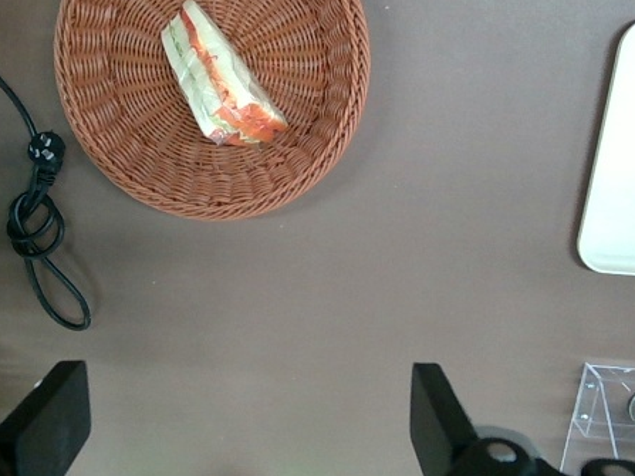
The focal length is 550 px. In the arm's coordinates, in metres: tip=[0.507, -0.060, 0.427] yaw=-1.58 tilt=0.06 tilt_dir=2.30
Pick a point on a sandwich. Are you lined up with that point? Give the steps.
Sandwich: at (218, 78)
Spot straight below the gripper: (299, 166)
Offset right in the image: about -0.064 m
Offset up in the image: about 0.085 m
Image right, in the arm's axes = (cos(yaw), sin(yaw)) = (cos(-1.58), sin(-1.58)) = (-0.009, -1.000)
Image up, in the arm's axes = (-sin(yaw), cos(yaw)) = (1.000, -0.009)
Move = offset right * image right + offset up * image up = -0.064 * (-0.009, -1.000) + 0.085 * (1.000, -0.009) = (0.086, 0.063) m
New position = tip + move = (0.507, -0.060) + (0.086, 0.063) = (0.593, 0.003) m
Distance to move = sqrt(0.086^2 + 0.063^2) = 0.107 m
Lined up (within 0.02 m)? 0.107 >= 0.02, so no
